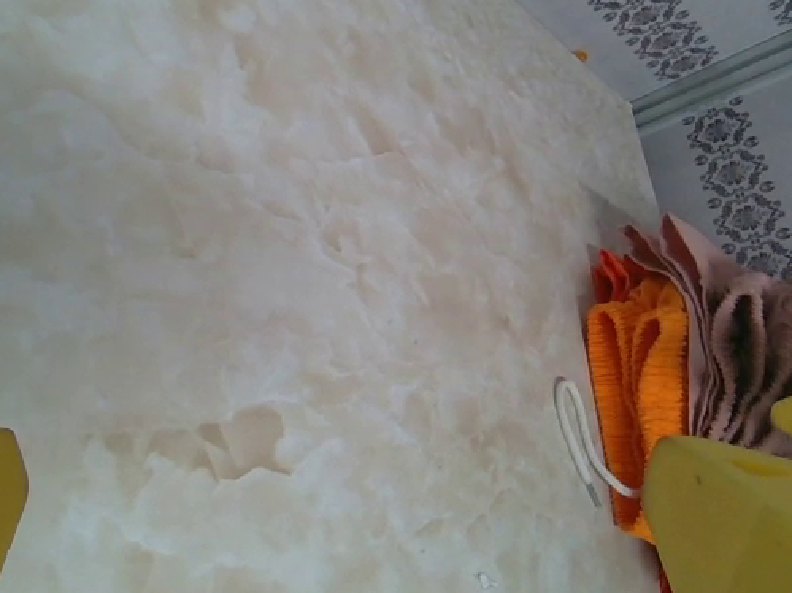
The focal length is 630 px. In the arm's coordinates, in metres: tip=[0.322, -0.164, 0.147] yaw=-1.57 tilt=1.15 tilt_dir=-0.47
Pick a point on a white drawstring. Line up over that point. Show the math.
White drawstring: at (567, 389)
Where the gripper would land: (3, 510)
Offset right in the picture ≈ 0.350 m
Offset up in the picture ≈ 0.098 m
Picture right, in the arm's axes = (cos(yaw), sin(yaw)) = (cos(-1.57), sin(-1.57)) = (0.001, -1.000)
Picture up, in the arm's axes = (-sin(yaw), cos(yaw)) = (1.000, 0.001)
Move = offset right · picture right + offset up · picture up = 0.350 · (0.001, -1.000) + 0.098 · (1.000, 0.001) = (0.098, -0.350) m
New position = tip + move = (0.322, -0.164) + (0.098, -0.350) = (0.420, -0.514) m
Length of the move = √(0.098² + (-0.350)²) = 0.363 m
Lined up before moving (within 0.02 m)? 0.363 ≥ 0.02, so no
